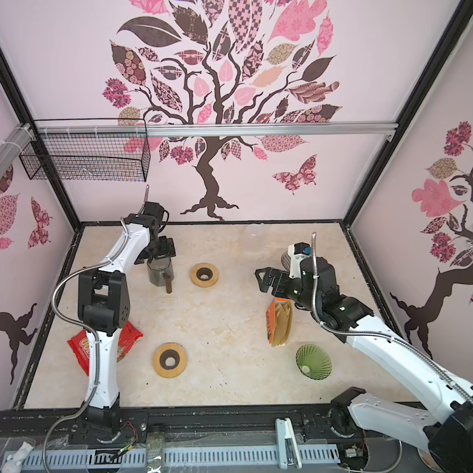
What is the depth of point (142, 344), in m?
0.900
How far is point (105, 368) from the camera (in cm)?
61.6
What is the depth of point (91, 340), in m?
0.602
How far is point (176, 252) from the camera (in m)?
1.133
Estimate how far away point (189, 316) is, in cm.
95.7
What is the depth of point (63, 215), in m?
1.166
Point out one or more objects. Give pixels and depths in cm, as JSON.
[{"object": "translucent plastic cup", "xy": [254, 237], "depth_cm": 115.3}]
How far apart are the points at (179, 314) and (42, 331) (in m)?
0.471
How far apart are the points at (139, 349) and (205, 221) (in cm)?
60.2
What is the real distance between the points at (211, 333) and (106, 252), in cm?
52.9
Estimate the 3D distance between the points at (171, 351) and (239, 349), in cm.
21.2
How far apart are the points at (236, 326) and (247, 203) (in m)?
0.543
